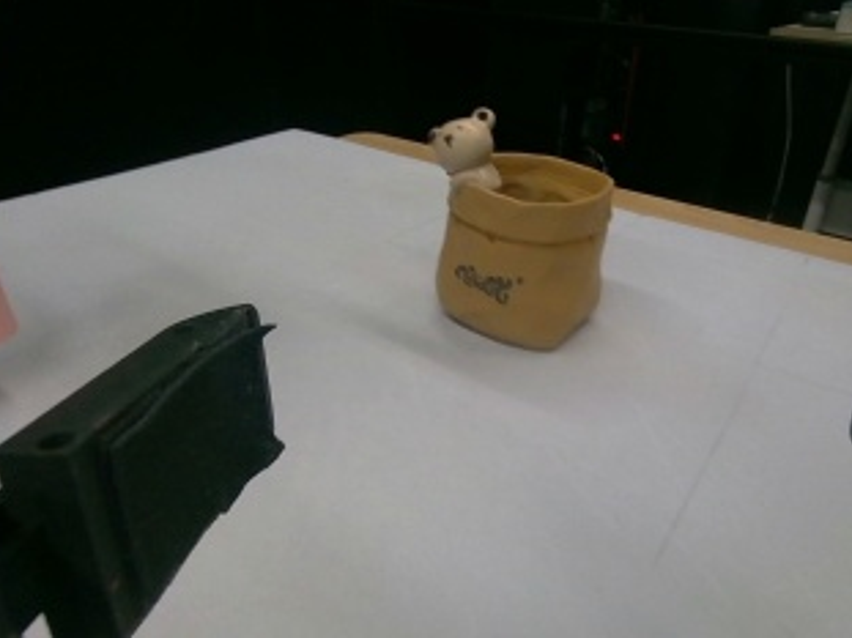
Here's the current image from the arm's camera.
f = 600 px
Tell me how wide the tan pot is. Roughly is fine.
about 7 centimeters
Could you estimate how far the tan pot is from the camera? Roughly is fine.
about 27 centimeters
